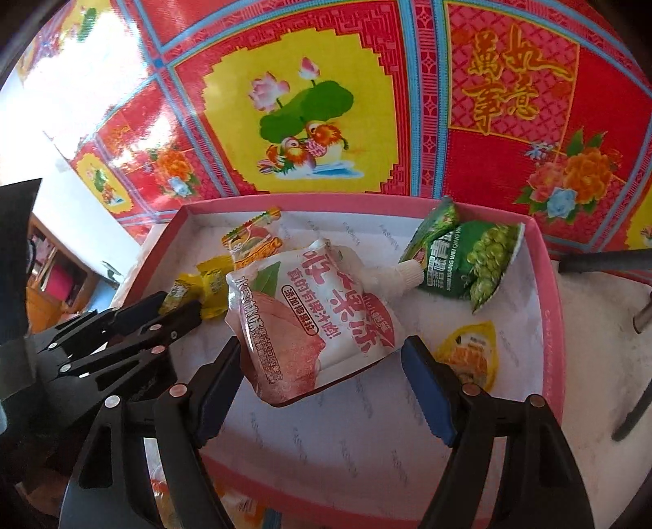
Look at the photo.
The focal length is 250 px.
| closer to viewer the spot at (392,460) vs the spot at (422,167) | The spot at (392,460). |
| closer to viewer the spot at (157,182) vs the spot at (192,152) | The spot at (192,152). |
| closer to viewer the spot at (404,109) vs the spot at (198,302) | The spot at (404,109). |
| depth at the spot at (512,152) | 0.09 meters. |
